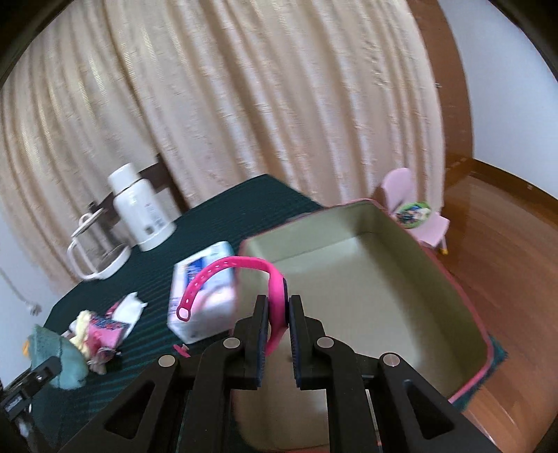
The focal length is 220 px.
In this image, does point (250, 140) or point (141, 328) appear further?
point (250, 140)

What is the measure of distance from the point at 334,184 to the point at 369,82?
0.543m

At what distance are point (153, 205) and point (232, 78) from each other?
1.699 ft

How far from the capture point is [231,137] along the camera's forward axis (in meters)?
0.669

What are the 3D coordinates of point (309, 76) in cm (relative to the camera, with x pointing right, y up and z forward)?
(10.6, 60.7, 59.4)

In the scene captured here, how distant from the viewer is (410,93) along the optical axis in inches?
30.29

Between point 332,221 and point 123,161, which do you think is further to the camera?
point 123,161

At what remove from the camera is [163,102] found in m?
0.533

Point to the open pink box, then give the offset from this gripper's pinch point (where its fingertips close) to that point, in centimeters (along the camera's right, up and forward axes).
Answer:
(366,296), offset (9.4, -1.9, 9.0)

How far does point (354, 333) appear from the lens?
0.624ft

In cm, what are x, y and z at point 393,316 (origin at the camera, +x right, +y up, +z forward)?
(11.4, -7.1, 18.7)

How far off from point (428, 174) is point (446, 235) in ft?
1.372

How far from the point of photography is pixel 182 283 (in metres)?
0.263

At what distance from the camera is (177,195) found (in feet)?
2.416

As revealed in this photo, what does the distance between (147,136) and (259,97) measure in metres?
0.430

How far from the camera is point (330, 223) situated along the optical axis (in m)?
0.286

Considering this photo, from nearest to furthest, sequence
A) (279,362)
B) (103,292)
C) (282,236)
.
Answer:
(279,362) < (282,236) < (103,292)

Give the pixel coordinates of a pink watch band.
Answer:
[278,299]

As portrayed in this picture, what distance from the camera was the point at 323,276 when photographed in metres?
0.266
